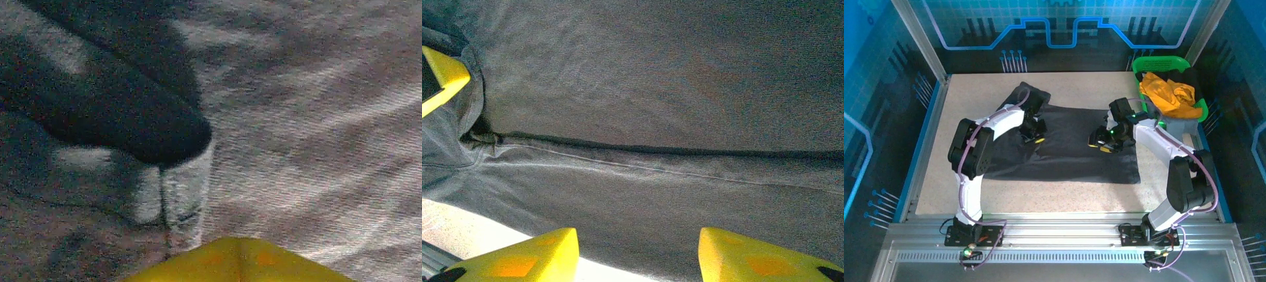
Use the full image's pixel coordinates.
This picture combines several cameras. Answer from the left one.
**Question:** How far do I shift left or right to line up with the dark cloth at pixel (181, 193)? Tell me briefly.
**Answer:** Estimate: 1.4cm to the left.

**Question:** How far is the dark cloth at pixel (181, 193) from the tool's pointing line, up or down, in the wrist camera image? Tell me briefly.
**Answer:** Estimate: 1.0cm up.

**Question:** Along the approach vector, what's the offset from the TCP to the dark cloth at pixel (181, 193)? Tell me briefly.
**Answer:** 1.1cm ahead.

